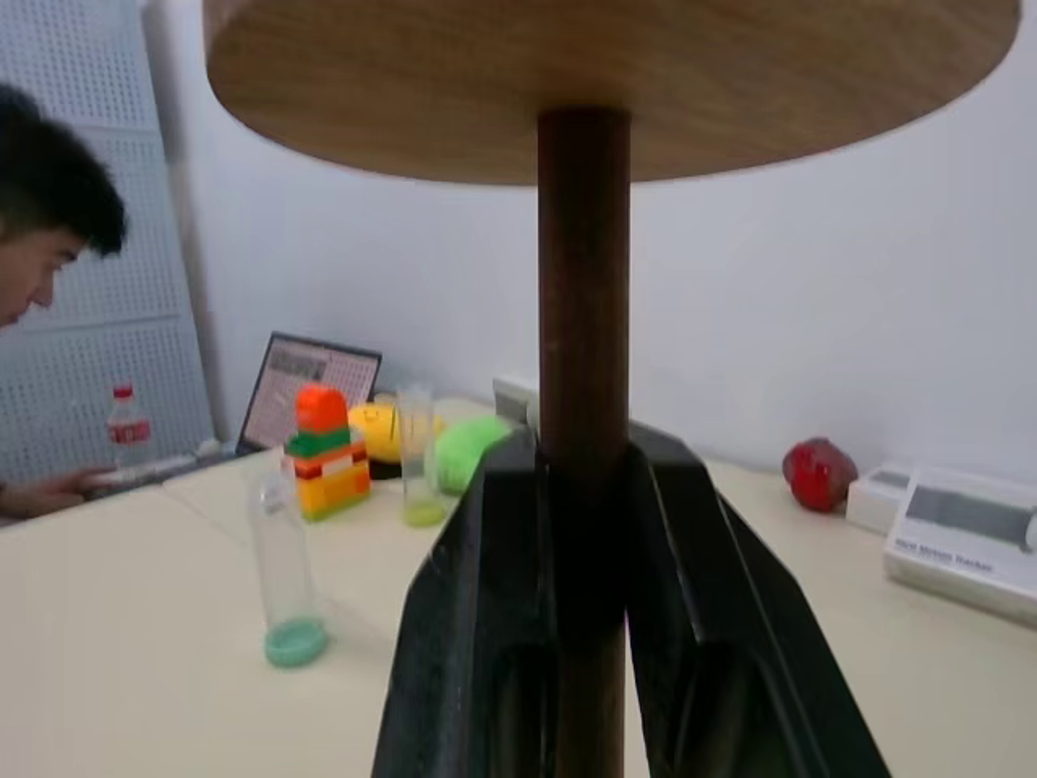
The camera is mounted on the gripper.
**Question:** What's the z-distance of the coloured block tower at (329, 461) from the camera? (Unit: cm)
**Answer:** Roughly 56.6 centimetres from the viewpoint.

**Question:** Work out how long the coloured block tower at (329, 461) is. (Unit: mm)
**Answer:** 116 millimetres.

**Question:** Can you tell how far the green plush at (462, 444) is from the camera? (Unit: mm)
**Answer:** I'd say 596 millimetres.

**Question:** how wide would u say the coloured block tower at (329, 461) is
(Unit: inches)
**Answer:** roughly 2.6 inches

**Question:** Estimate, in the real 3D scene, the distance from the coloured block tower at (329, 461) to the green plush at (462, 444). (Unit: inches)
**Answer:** 4.7 inches

